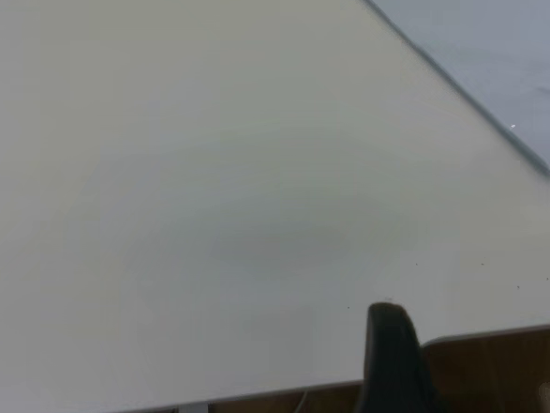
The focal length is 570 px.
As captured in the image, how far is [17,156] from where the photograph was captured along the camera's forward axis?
0.56 metres

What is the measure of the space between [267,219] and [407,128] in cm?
16.2

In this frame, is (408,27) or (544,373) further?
(544,373)

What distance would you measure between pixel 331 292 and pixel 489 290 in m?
0.13

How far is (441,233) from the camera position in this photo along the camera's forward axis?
49.8 cm

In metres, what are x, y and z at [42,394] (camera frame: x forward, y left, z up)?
(0.455, 0.181, -0.147)

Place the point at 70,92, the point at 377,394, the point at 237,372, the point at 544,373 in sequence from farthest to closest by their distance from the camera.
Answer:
1. the point at 544,373
2. the point at 70,92
3. the point at 237,372
4. the point at 377,394

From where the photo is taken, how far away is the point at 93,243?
0.51m

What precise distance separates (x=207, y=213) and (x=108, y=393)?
16.9 cm

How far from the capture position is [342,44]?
23.49 inches

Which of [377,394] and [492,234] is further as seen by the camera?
[492,234]

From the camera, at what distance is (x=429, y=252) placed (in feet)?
1.61

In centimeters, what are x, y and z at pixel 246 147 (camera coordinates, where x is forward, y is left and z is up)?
(54.7, 2.7, 5.6)

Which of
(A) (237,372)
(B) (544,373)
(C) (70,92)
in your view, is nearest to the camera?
(A) (237,372)

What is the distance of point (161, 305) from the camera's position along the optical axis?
482 millimetres

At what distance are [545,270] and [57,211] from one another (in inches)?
16.84

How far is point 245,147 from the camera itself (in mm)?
547

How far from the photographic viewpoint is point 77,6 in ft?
2.10

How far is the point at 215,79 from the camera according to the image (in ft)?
1.92

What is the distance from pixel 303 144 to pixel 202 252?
142mm

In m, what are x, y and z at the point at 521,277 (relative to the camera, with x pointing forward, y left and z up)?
(0.478, -0.205, -0.059)

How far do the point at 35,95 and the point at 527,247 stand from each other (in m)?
0.49

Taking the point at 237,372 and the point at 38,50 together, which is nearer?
the point at 237,372
